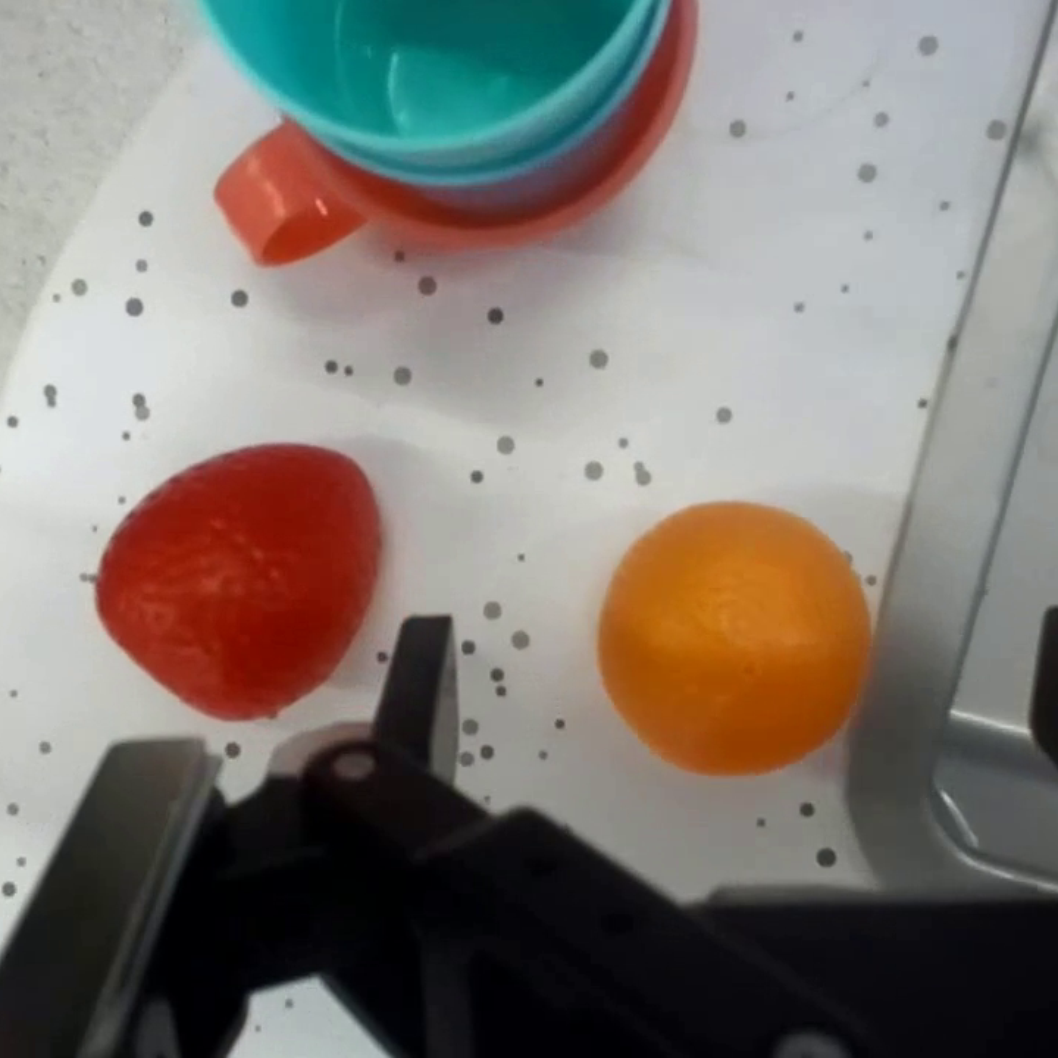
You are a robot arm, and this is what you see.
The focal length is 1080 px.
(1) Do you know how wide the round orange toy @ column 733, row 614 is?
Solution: About 4.0 cm
